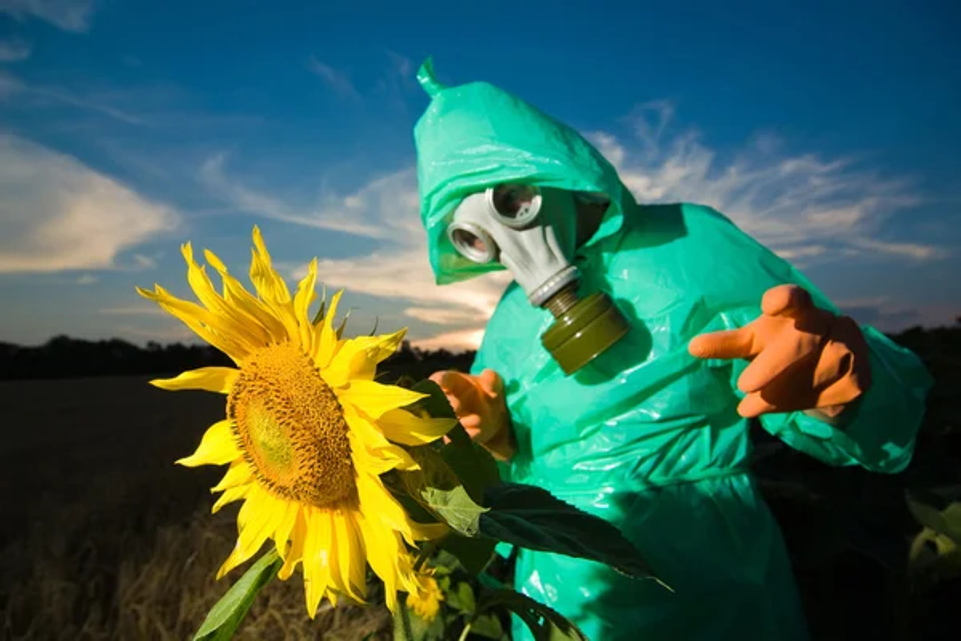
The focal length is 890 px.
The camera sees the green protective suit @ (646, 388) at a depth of 1116 millimeters.
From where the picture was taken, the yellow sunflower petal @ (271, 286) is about 680 millimeters away.
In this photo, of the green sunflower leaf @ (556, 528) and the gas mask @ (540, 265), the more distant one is the gas mask.
